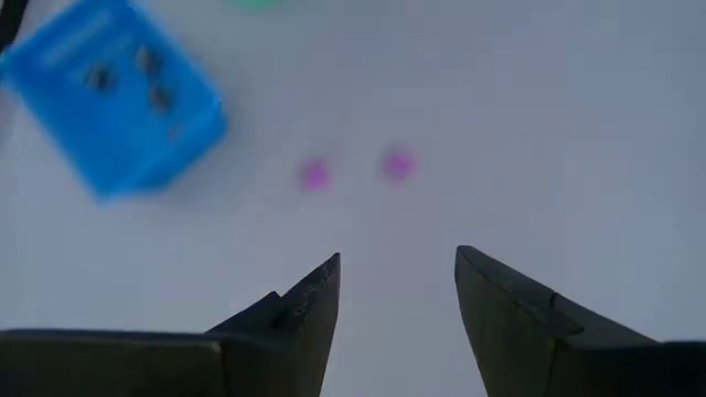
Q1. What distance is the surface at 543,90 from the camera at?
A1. Approximately 307 millimetres

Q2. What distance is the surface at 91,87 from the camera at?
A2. Approximately 323 millimetres

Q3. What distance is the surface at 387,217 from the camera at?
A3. Approximately 297 millimetres

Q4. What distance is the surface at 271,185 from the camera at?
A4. Approximately 306 millimetres

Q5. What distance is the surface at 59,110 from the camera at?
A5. Approximately 278 millimetres

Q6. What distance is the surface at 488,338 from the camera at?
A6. Approximately 81 millimetres

